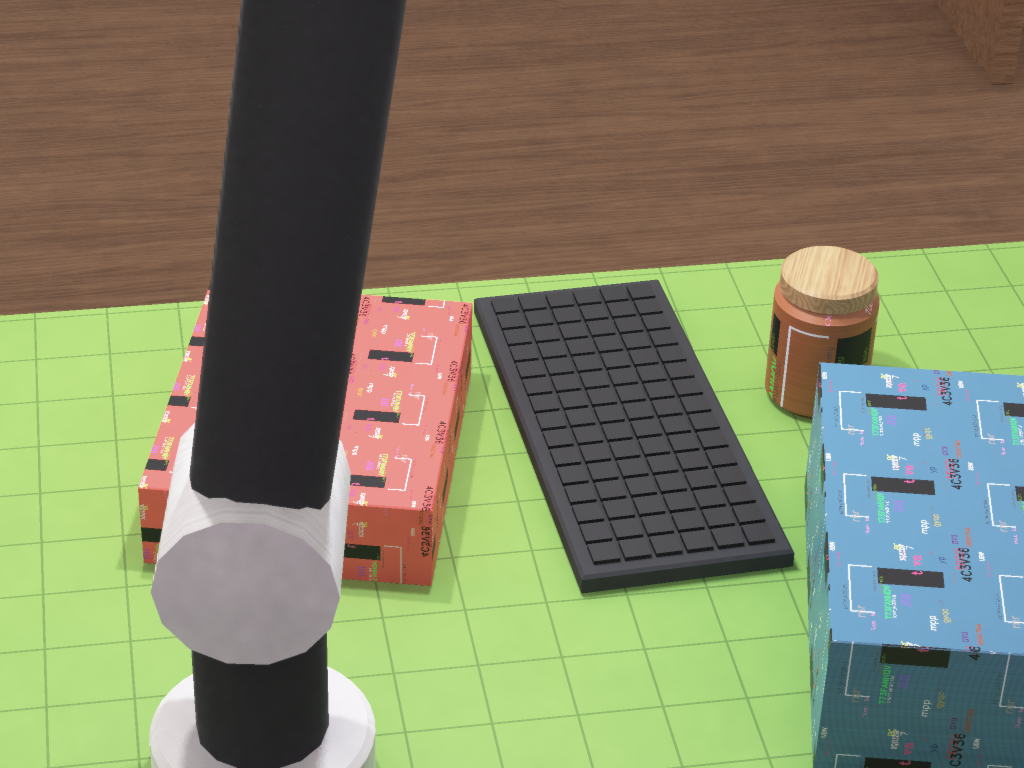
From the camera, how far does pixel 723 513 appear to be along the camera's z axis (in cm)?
149.1

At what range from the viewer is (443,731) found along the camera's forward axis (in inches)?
53.36

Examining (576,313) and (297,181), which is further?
(576,313)

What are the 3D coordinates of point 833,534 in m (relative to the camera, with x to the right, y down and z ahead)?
(0.175, 0.082, 1.351)

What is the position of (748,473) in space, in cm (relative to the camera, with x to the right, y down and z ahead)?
(14.6, 5.5, 152.8)

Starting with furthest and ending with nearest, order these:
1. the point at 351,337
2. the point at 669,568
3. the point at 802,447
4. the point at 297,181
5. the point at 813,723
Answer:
the point at 802,447 → the point at 669,568 → the point at 813,723 → the point at 351,337 → the point at 297,181

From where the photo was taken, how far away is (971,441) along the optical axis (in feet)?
4.670

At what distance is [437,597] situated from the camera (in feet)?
4.747

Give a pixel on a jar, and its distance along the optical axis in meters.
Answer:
(819, 321), 1.552 meters

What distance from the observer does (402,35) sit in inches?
150.63

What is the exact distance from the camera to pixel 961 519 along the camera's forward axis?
53.72 inches

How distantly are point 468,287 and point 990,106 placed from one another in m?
2.138

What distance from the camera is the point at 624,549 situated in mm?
1460

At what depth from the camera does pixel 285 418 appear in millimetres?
1148

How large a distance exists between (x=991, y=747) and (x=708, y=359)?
417mm

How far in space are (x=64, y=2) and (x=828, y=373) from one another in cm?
263.8

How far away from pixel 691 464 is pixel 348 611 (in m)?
0.241
